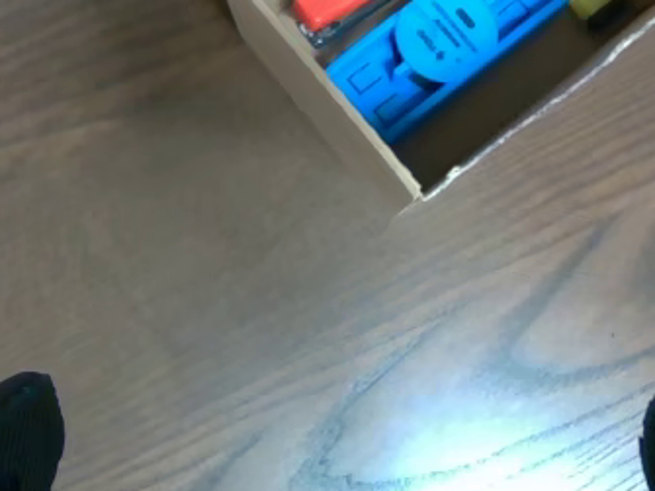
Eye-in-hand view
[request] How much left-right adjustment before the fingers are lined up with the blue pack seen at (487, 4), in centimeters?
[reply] right 7.6 cm
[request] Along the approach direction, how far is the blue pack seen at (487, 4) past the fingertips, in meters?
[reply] 0.278 m
